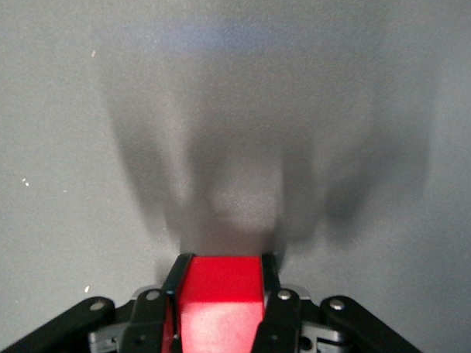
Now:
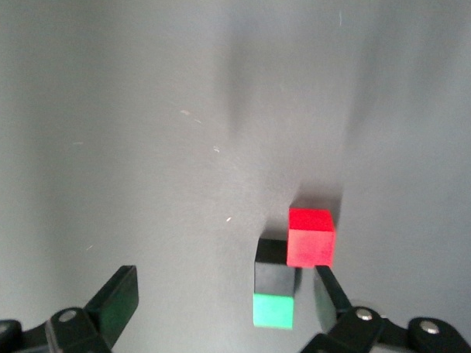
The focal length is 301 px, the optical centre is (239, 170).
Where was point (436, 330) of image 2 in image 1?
on the gripper
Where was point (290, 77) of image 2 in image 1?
[104, 20]
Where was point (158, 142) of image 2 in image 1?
out of view
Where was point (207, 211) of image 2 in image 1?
[48, 282]
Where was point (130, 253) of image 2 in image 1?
out of view
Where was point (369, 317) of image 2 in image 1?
on the gripper
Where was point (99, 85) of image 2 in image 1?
out of view
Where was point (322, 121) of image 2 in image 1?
[187, 93]
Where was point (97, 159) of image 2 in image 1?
out of view
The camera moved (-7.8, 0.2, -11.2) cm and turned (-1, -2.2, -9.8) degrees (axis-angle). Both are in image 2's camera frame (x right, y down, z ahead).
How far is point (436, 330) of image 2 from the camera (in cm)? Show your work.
Match in image 1: it moves with the camera, so can't triangulate
Estimated depth ≈ 9.2 cm
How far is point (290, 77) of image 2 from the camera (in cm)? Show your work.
Match in image 1: (104, 20)
Lens distortion: small
With the camera's turn undone = (104, 20) rotated by (1, 2.2, 9.8) degrees = (144, -4)
Parallax in x = 144 - 290 = -146 px
Pixels from centre = 144 - 239 = -95 px
Depth = (focal length · move right - pixels from centre · move ahead) / parallax = (301 · (-7.8) - (-95) · (-11.2)) / (-146) = (-2347.8 - 1064) / (-146) = -3411.8 / (-146) = 23.4 cm
